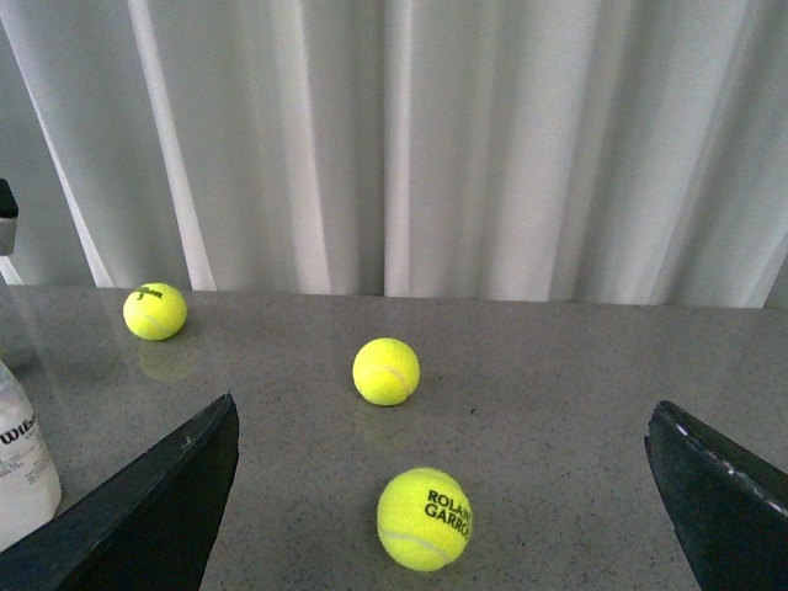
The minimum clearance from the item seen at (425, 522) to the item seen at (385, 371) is 12.2 cm.
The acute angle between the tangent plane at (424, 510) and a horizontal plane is 25 degrees.
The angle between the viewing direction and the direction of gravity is 61 degrees.
